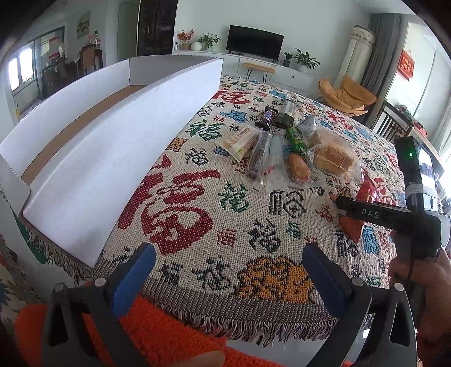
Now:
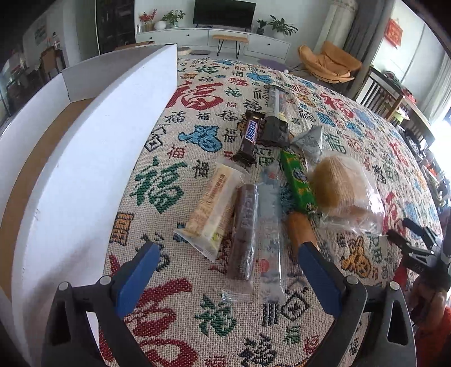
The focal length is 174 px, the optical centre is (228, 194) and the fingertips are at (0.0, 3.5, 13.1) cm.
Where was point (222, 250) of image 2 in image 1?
[243, 162]
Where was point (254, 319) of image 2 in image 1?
[262, 206]
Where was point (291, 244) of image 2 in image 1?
[290, 169]
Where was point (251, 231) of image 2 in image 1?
[263, 151]
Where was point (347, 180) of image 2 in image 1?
[330, 141]
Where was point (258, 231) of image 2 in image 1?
[268, 156]
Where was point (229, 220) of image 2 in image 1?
[249, 150]
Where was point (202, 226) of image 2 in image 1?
[234, 143]
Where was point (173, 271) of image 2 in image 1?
[209, 166]
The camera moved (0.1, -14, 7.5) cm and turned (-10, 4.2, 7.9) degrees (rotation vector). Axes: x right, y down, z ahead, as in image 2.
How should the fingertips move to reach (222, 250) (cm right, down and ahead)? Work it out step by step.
In image 1: (243, 162)
Lens distortion: small
With the camera's turn undone = (243, 162) rotated by (10, -4.2, -7.9) degrees = (224, 128)
Parallax in y = 128 - 250 = -122 px
Pixels from centre = 128 - 194 = -66 px
Depth = (focal length * move down - pixels from centre * move ahead) / parallax = (174 * (-14) - (-66) * 7.5) / (-122) = (-2436 - (-495)) / (-122) = -1941 / (-122) = 15.9 cm
Right of the camera: about -0.6 cm
Down from the camera: about 5.3 cm
Offset = (right, down, depth) - fingertips = (-0.6, 5.3, 15.9) - (0.0, 3.5, 13.1) = (-0.6, 1.8, 2.8) cm
Between the fingers? no
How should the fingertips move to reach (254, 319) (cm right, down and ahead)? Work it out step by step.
In image 1: (262, 206)
Lens distortion: too large to triangulate
Estimated depth: about 12.7 cm
Right of the camera: about 2.4 cm
Down from the camera: about 11.3 cm
Offset = (right, down, depth) - fingertips = (2.4, 11.3, 12.7) - (0.0, 3.5, 13.1) = (2.4, 7.8, -0.4) cm
Between the fingers? no
